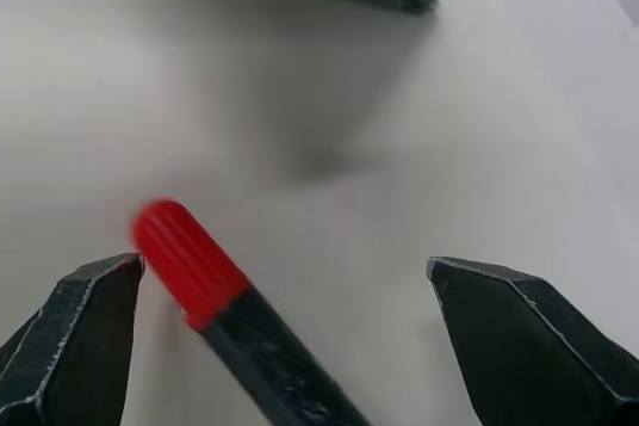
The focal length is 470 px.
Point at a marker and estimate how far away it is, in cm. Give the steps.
Position in the image: (301, 400)
Endpoints: (233, 374), (288, 328)
Apparent size = √((288 − 233)² + (374 − 328)²) = 72 px
True size ≈ 1.6 cm
Distance from the camera = focal length × true size / apparent size = 470 × 1.6 / 72 = 10.4 cm
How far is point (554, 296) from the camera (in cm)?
7.2
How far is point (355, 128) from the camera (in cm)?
15.7
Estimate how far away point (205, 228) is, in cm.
13.1
